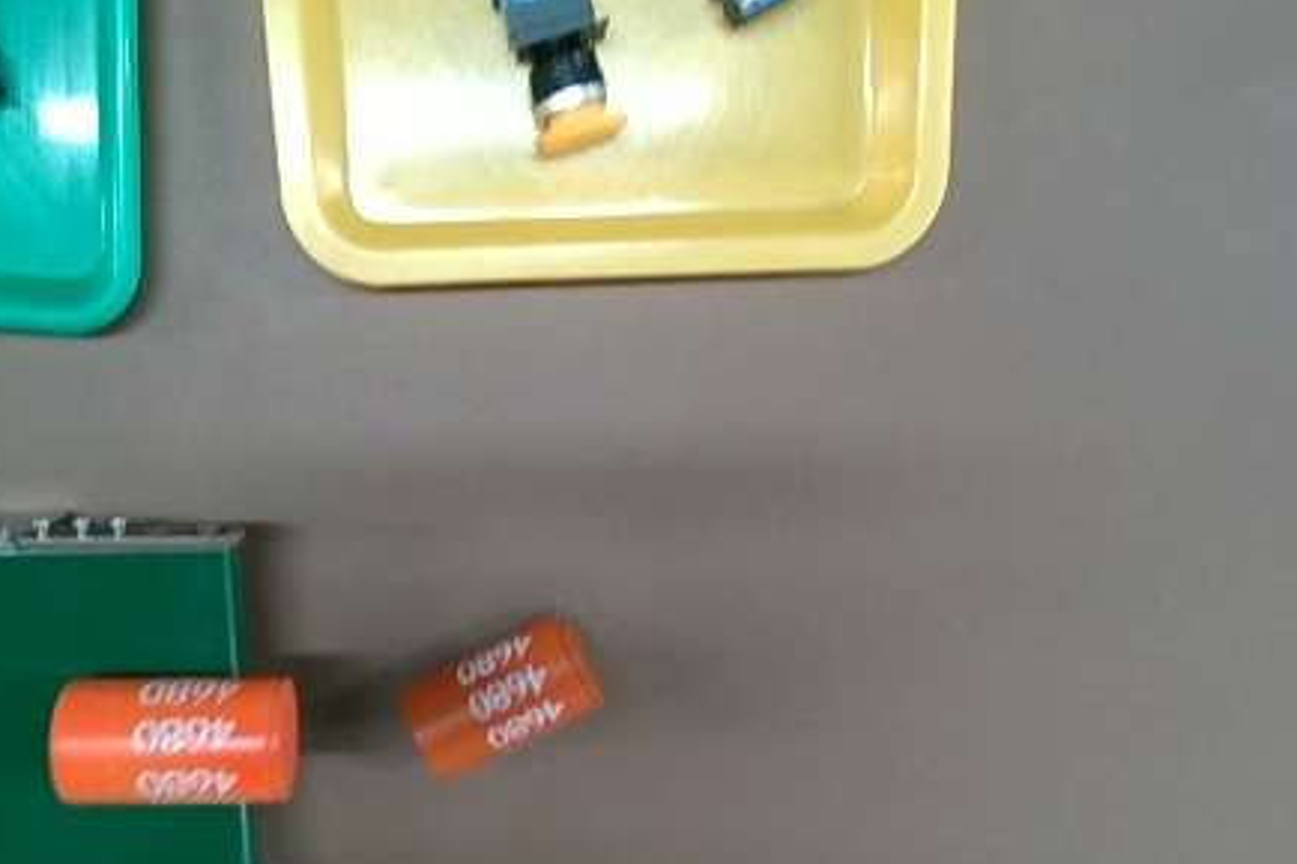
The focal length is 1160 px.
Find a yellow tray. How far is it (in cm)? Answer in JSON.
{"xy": [784, 144], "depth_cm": 48.1}
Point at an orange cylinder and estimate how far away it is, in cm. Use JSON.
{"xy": [174, 736], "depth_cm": 42.6}
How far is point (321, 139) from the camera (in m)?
0.454
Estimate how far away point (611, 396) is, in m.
0.501
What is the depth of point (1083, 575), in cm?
53.4
